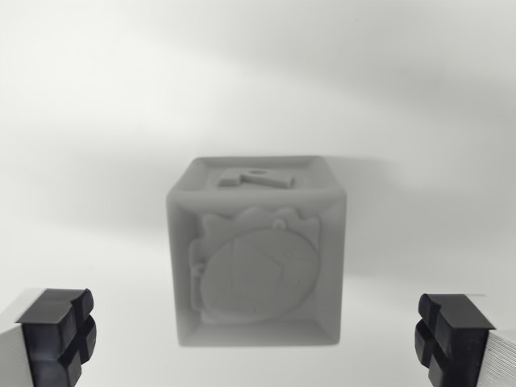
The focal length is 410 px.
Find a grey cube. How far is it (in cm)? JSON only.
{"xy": [256, 223], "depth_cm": 12.4}
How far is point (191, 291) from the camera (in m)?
0.13
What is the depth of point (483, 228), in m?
0.18
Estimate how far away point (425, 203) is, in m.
0.17
